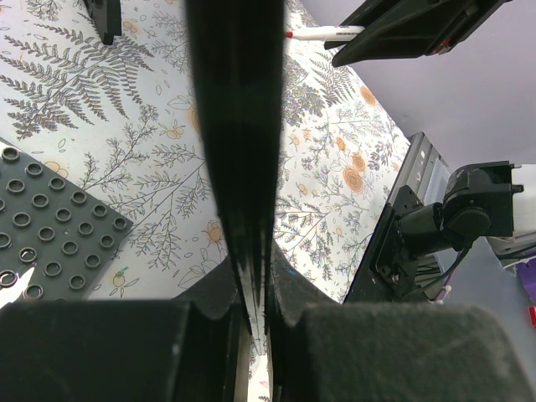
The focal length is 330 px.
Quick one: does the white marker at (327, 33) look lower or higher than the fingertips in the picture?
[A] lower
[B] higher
B
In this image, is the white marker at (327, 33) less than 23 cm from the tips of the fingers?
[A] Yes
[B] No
A
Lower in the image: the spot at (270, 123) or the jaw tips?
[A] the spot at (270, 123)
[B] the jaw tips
B
